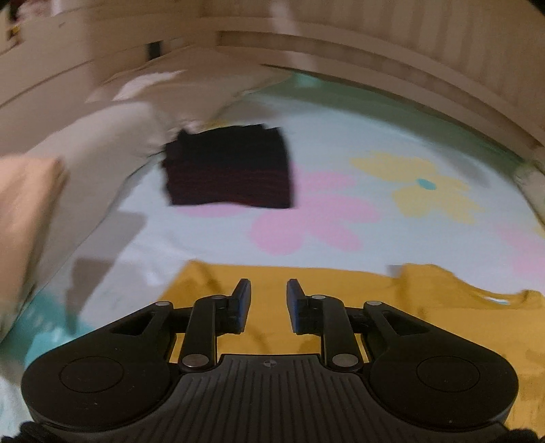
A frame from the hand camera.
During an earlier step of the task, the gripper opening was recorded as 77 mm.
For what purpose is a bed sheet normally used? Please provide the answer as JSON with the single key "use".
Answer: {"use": "covering a mattress"}
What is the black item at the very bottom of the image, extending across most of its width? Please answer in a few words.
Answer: A two-fingered gripper
Tell me which of the surface at x=301, y=126 and the surface at x=349, y=325 is more distant from the lens.
Answer: surface at x=301, y=126
Which of the dark folded cloth located at x=228, y=170 and the bed sheet located at x=204, y=234 is at the front, depth-wise?
Answer: bed sheet
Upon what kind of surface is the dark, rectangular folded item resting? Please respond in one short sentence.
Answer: It is resting on a pale fabric surface with a pattern of large flowers.
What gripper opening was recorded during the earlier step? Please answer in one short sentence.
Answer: The recorded gripper opening was 77 mm.
Looking at this photo, what's the depth of the surface at x=191, y=208? (Unit: cm) Leave out the unit.
Answer: 33.6
